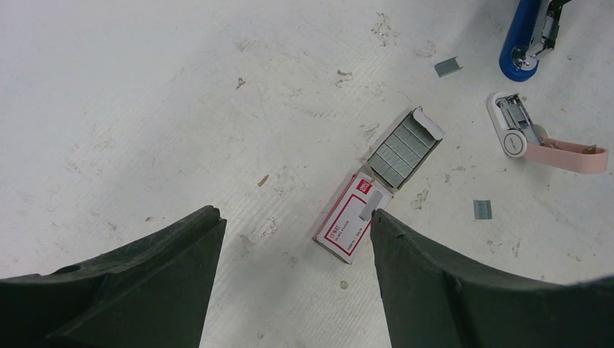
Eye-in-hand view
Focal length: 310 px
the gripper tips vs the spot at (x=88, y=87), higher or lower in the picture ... Lower.
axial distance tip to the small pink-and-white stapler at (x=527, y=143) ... 12 cm.
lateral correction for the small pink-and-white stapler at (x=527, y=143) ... Right.
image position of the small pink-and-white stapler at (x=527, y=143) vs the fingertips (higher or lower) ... Higher.
